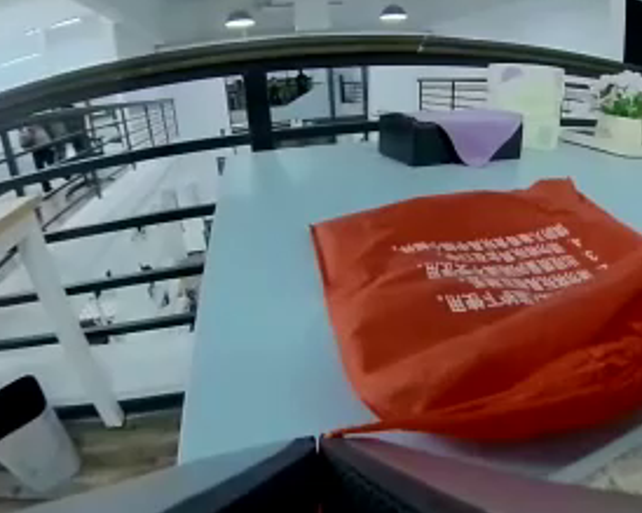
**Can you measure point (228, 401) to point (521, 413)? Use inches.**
5.3 inches

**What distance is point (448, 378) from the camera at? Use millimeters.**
135 millimeters

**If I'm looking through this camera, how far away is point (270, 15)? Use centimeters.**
572.0 centimeters

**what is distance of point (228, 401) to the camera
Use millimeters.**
164 millimeters

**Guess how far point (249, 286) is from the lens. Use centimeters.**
26.2 centimeters

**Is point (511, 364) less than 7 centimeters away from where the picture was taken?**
nope

